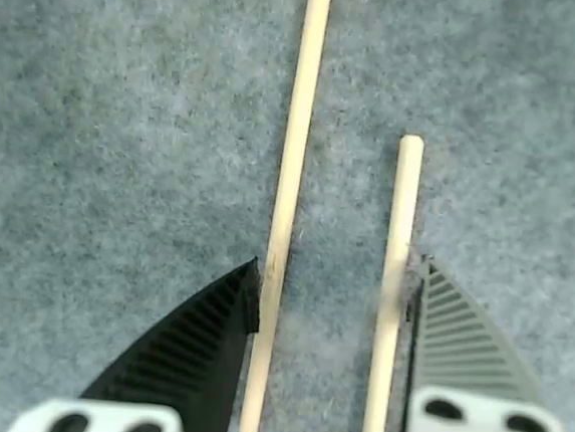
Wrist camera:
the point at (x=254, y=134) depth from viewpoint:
12 centimeters
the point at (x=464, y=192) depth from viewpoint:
12 centimeters
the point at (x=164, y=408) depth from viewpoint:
8 centimeters
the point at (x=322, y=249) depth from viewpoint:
13 centimeters
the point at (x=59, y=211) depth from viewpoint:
14 centimeters
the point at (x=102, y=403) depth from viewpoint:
8 centimeters
